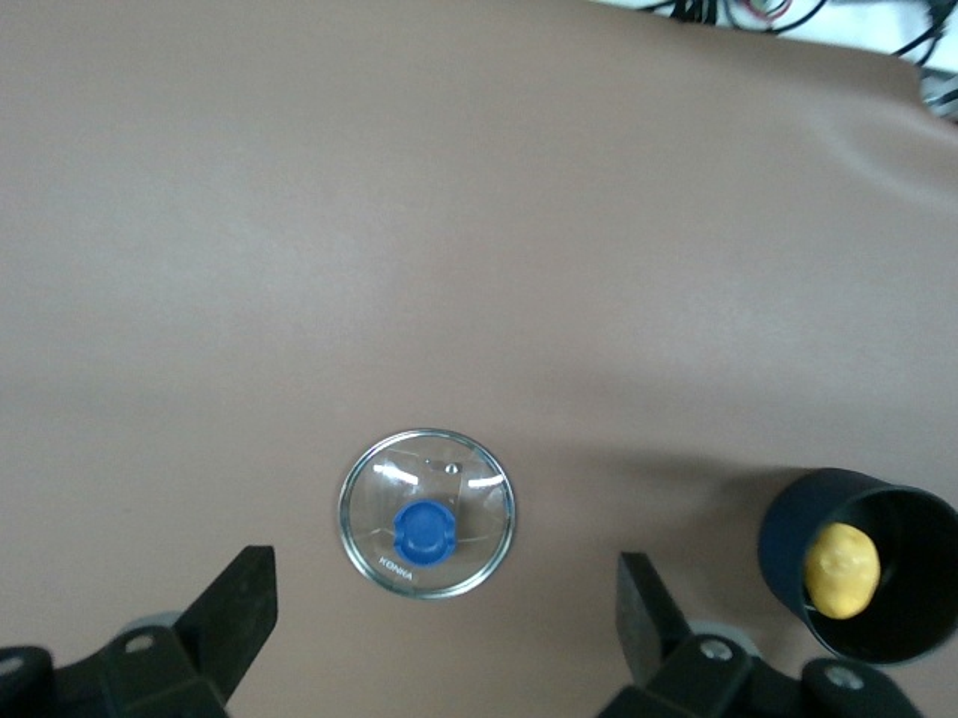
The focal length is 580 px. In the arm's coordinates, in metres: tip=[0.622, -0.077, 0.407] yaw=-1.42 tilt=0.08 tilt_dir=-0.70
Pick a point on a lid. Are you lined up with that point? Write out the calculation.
Lid: pixel (427, 512)
Where the gripper would land: (448, 415)
Error right in the picture ≈ -0.021 m
Error up in the picture ≈ -0.083 m
Picture right, in the arm's axes = (cos(yaw), sin(yaw)) = (cos(-1.42), sin(-1.42)) = (0.150, -0.989)
Picture up, in the arm's axes = (-sin(yaw), cos(yaw)) = (0.989, 0.150)
Move = error right × picture right + error up × picture up = -0.021 × (0.150, -0.989) + (-0.083) × (0.989, 0.150) = (-0.085, 0.008) m
New position = tip + move = (0.622, -0.077) + (-0.085, 0.008) = (0.537, -0.069) m
Length of the move = √((-0.085)² + 0.008²) = 0.085 m
Lined up (within 0.02 m)? 0.085 ≥ 0.02, so no
